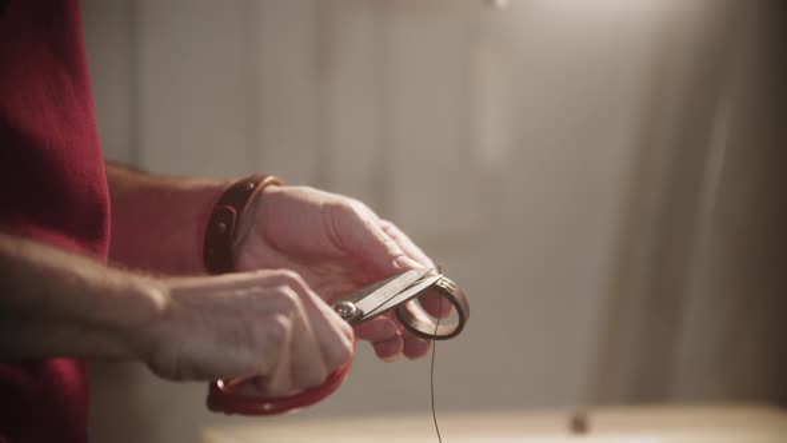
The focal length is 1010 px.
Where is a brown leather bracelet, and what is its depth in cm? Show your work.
Position in the image: (231, 222)
Endpoints: (207, 270), (256, 174)
Size in pixels = sqrt((256 - 207)**2 + (270 - 174)**2) = 108 px
Actual size ~ 7.1 cm
Distance = focal length * actual size / size in pixels = 1010 * 7.1 / 108 = 66.4 cm
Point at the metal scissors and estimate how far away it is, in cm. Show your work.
Position in the image: (355, 316)
Endpoints: (211, 410), (454, 284)
Size in pixels = sqrt((454 - 211)**2 + (410 - 284)**2) = 274 px
Actual size ~ 16.1 cm
Distance = focal length * actual size / size in pixels = 1010 * 16.1 / 274 = 59.3 cm
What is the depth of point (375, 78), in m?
0.81
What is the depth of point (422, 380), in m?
0.86
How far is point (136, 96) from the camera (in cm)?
75.5
